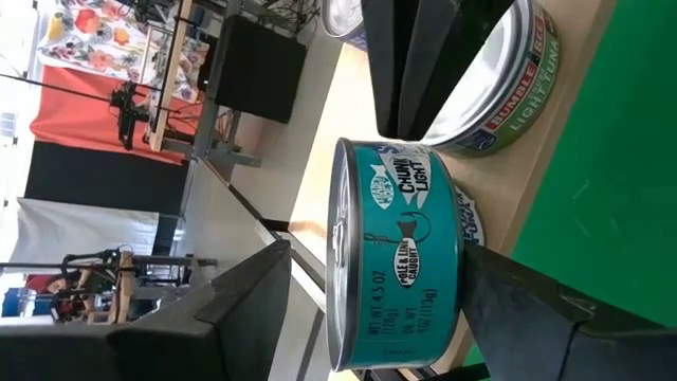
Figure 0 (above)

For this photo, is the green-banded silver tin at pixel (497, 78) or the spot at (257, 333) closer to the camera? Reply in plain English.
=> Of the spot at (257, 333) and the green-banded silver tin at pixel (497, 78), the one nearer the lens is the spot at (257, 333).
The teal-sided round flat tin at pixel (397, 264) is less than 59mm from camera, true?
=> no
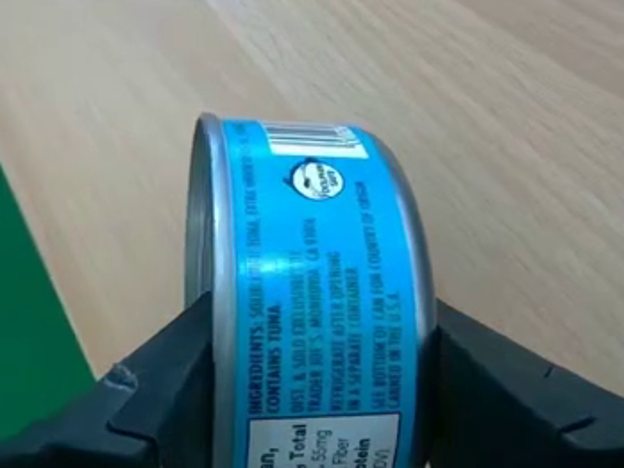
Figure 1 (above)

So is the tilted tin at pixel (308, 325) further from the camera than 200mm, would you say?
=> no
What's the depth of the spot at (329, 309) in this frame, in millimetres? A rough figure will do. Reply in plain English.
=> The spot at (329, 309) lies at roughly 86mm from the camera.
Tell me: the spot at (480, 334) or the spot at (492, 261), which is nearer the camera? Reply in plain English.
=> Of the spot at (480, 334) and the spot at (492, 261), nearest the camera position is the spot at (480, 334).
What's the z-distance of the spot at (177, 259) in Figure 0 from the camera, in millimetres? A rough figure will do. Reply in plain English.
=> Along the camera's viewing axis, the spot at (177, 259) in Figure 0 is 3383mm out.
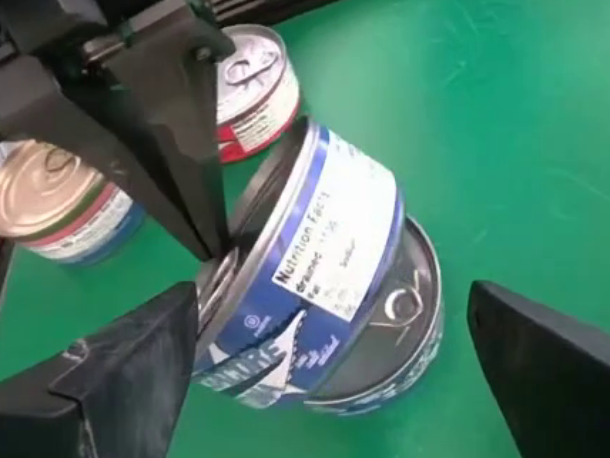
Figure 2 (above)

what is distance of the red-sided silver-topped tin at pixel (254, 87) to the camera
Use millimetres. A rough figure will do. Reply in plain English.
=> The estimated depth of the red-sided silver-topped tin at pixel (254, 87) from the camera is 253mm.
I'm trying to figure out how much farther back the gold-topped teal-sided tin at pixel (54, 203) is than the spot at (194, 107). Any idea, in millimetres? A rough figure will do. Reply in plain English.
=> In this image, the gold-topped teal-sided tin at pixel (54, 203) is behind the spot at (194, 107) by roughly 92mm.
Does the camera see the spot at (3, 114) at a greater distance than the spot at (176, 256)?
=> no
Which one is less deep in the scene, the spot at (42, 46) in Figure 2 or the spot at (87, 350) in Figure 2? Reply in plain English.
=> Of the spot at (42, 46) in Figure 2 and the spot at (87, 350) in Figure 2, the lower depth value goes to the spot at (87, 350) in Figure 2.
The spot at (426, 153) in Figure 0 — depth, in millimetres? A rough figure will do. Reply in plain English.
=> The camera is separated from the spot at (426, 153) in Figure 0 by 105mm.
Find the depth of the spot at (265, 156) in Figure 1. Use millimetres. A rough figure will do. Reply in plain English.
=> By my estimate, the spot at (265, 156) in Figure 1 is 98mm from the camera.
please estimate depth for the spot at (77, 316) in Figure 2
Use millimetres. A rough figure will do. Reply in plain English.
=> In camera coordinates, the spot at (77, 316) in Figure 2 has a depth of 252mm.
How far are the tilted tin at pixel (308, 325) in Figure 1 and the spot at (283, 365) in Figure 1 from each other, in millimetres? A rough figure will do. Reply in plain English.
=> In the real scene, the tilted tin at pixel (308, 325) in Figure 1 and the spot at (283, 365) in Figure 1 are separated by 7mm, point to point.
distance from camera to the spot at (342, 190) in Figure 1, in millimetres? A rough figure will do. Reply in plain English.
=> The camera depth at the spot at (342, 190) in Figure 1 is 96mm.
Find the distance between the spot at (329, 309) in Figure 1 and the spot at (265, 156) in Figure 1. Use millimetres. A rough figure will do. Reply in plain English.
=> The actual distance between the spot at (329, 309) in Figure 1 and the spot at (265, 156) in Figure 1 is close to 29mm.
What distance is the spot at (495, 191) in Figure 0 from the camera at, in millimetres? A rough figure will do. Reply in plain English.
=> The spot at (495, 191) in Figure 0 is at a depth of 164mm.
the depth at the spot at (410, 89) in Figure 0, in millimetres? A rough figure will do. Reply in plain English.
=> In camera coordinates, the spot at (410, 89) in Figure 0 has a depth of 94mm.
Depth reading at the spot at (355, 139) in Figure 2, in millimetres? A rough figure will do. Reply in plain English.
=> The camera depth at the spot at (355, 139) in Figure 2 is 254mm.
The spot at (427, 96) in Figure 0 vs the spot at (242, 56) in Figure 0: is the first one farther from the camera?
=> no
